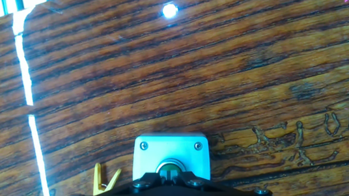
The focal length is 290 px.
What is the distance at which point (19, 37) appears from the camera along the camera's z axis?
1.229ft

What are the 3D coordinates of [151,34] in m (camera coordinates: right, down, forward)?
(-0.029, -0.079, 0.366)

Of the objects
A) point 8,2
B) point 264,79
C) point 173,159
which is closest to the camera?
point 173,159

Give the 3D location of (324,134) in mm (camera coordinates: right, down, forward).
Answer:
(177, 44, 348)

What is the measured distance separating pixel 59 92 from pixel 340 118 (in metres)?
0.340

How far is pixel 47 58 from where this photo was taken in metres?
0.371

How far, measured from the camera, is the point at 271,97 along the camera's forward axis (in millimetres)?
354

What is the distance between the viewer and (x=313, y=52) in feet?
1.160

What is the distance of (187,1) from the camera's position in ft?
1.197

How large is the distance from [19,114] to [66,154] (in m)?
0.078

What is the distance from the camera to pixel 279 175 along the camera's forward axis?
348 millimetres

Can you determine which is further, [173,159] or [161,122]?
[161,122]

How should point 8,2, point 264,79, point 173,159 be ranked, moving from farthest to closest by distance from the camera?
point 8,2, point 264,79, point 173,159

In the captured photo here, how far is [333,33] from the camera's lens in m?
0.353

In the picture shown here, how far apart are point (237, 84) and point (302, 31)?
0.329ft

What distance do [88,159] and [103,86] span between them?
0.299ft

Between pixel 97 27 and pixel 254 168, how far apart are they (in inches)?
10.18

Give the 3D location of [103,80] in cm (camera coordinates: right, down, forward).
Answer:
(-8.9, -2.2, 36.6)

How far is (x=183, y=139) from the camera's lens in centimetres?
28.0

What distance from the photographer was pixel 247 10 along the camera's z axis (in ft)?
1.182

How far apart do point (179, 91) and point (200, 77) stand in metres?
0.031

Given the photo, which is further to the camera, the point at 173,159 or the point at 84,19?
the point at 84,19

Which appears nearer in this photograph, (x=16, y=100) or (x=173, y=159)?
(x=173, y=159)
